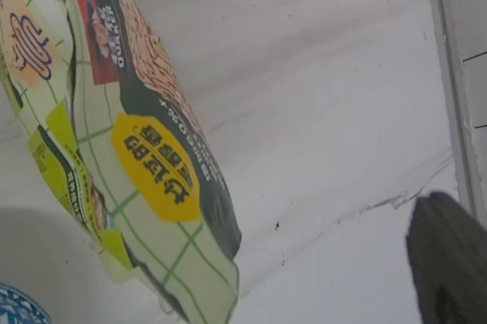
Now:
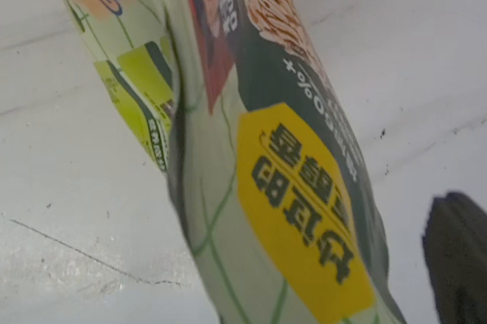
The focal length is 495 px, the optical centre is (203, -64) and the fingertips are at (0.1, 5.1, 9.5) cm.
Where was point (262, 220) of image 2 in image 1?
[128, 163]
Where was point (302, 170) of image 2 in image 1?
[160, 149]
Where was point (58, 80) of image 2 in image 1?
out of view
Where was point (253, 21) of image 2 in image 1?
[138, 75]
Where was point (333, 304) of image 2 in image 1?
[170, 212]
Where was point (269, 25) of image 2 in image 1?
[152, 82]
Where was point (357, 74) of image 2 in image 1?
[251, 171]
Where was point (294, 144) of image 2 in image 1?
[157, 136]
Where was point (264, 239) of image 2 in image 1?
[128, 171]
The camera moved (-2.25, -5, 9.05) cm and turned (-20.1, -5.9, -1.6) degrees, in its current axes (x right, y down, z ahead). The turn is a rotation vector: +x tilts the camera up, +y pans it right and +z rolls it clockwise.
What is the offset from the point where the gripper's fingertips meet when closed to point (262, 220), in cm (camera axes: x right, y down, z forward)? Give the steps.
Match in image 1: (128, 163)
Lens distortion: small
With the camera's turn undone = (128, 163) rotated by (20.1, 5.9, 1.6) degrees = (181, -27)
Disparity in y = -27 − 220 = -247 px
Pixels from centre = -27 − (-64) = 37 px
Depth = (focal length × move down − pixels from centre × move ahead) ÷ disparity = (495 × (-5) − 37 × 9.05) ÷ (-247) = (-2475 − 334.85) ÷ (-247) = -2809.85 ÷ (-247) = 11.4 cm
Right of the camera ≈ 1.4 cm
Down from the camera ≈ 6.1 cm
From the fingertips = (right, down, depth) − fingertips = (1.4, 6.1, 11.4) − (0.1, 5.1, 9.5) = (1.3, 1.0, 1.9) cm
Would the fingertips close on that exact spot? maybe
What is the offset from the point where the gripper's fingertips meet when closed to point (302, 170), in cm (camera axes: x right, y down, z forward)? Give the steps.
Match in image 1: (160, 149)
Lens distortion: small
With the camera's turn undone = (160, 149) rotated by (20.1, 5.9, 1.6) degrees = (210, -37)
Disparity in y = -37 − 170 = -207 px
Pixels from centre = -37 − (-64) = 27 px
Depth = (focal length × move down − pixels from centre × move ahead) ÷ disparity = (495 × (-5) − 27 × 9.05) ÷ (-207) = (-2475 − 244.35) ÷ (-207) = -2719.35 ÷ (-207) = 13.1 cm
Right of the camera ≈ 2.6 cm
Down from the camera ≈ 5.8 cm
From the fingertips = (right, down, depth) − fingertips = (2.6, 5.8, 13.1) − (0.1, 5.1, 9.5) = (2.5, 0.7, 3.6) cm
Would the fingertips close on that exact spot? no
